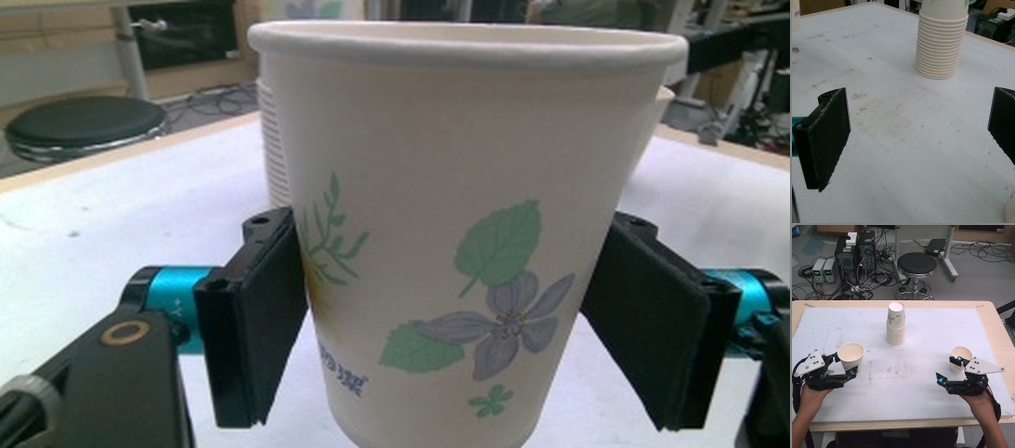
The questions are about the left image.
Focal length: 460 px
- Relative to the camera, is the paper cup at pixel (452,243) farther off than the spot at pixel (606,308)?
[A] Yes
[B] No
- B
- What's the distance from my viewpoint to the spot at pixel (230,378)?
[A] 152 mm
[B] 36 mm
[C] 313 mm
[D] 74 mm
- D
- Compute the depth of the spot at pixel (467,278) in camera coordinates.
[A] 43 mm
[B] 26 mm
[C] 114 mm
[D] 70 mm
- D
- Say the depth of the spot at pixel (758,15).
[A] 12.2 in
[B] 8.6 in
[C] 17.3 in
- A
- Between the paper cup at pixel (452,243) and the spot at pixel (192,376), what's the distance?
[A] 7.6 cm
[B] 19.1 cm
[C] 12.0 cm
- B
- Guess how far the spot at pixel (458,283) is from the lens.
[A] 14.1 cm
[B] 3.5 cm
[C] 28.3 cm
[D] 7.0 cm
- D
